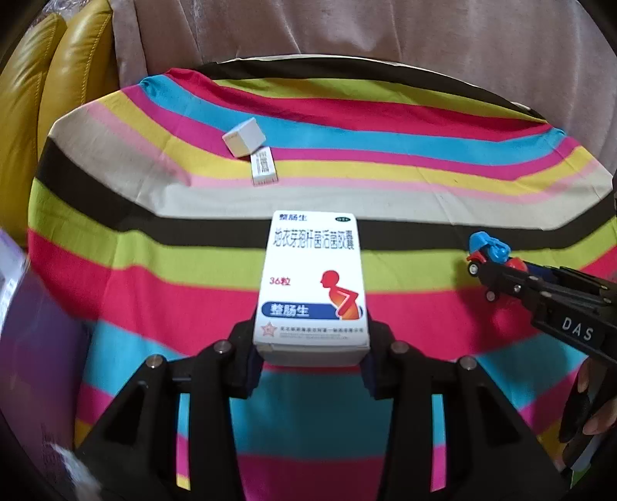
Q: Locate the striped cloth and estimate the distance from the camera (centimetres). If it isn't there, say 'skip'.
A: (424, 200), 26.6 centimetres
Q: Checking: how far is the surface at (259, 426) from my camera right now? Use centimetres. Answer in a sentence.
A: That's 12.5 centimetres.
